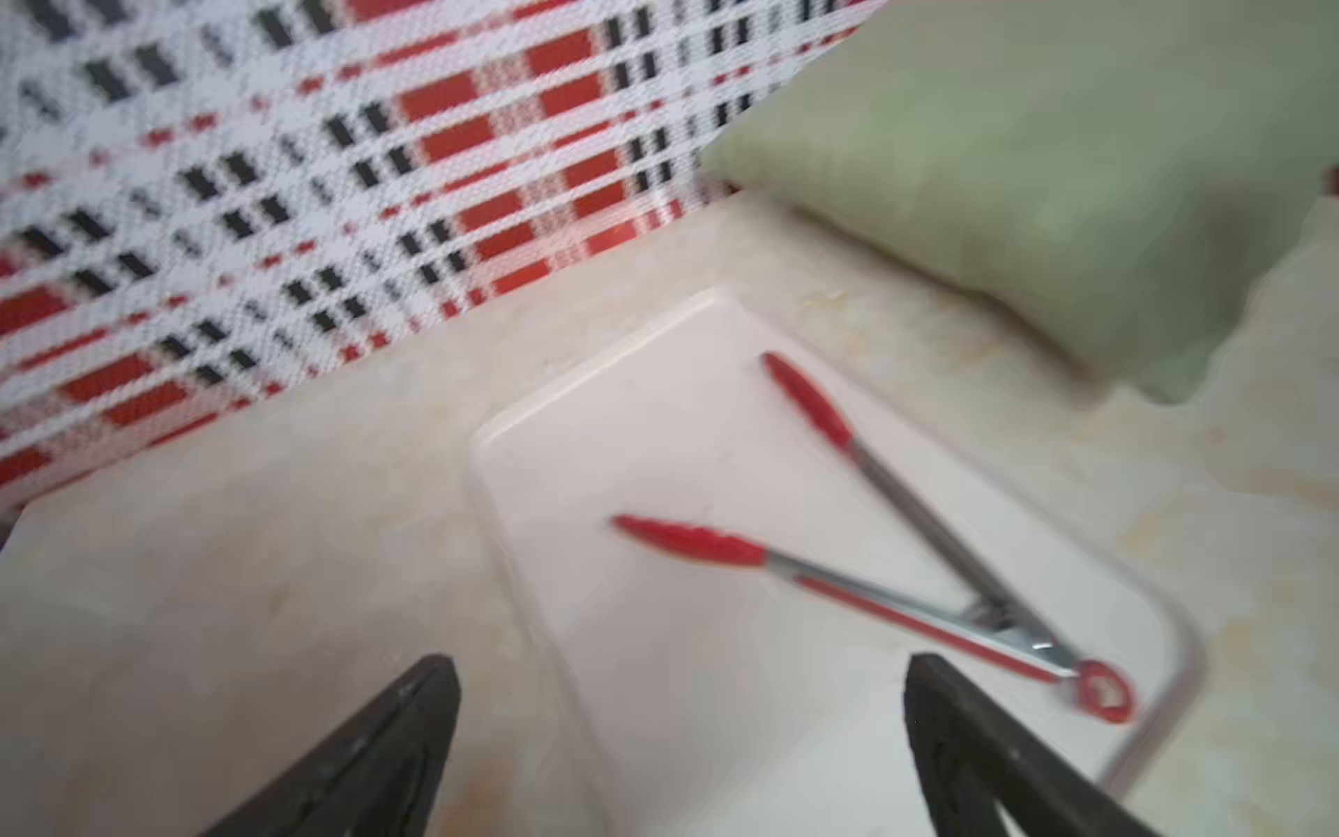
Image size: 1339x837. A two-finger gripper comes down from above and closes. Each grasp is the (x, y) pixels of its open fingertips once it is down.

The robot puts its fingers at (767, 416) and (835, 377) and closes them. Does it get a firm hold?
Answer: Yes

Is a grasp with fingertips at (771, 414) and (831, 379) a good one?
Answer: Yes

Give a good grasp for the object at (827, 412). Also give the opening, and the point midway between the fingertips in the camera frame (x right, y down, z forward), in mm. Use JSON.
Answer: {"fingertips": [[785, 413], [826, 389]], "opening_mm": 36, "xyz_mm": [94, -8, 342]}

